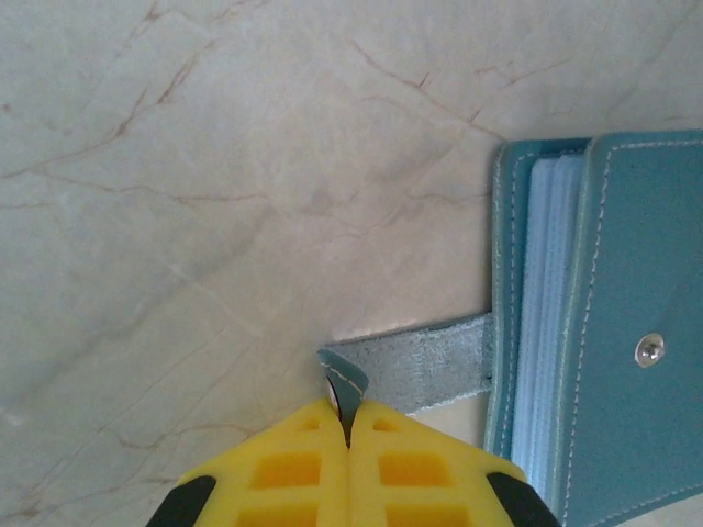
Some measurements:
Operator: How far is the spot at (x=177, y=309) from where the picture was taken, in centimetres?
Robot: 8 cm, roughly.
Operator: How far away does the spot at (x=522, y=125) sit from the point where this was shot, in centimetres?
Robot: Close to 10 cm.
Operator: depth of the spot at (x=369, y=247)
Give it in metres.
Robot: Roughly 0.09 m from the viewpoint.
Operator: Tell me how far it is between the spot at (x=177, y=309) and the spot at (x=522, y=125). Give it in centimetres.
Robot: The distance is about 8 cm.
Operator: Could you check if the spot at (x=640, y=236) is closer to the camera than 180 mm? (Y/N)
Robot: Y
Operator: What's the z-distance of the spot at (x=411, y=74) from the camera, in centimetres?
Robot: 9 cm, roughly.
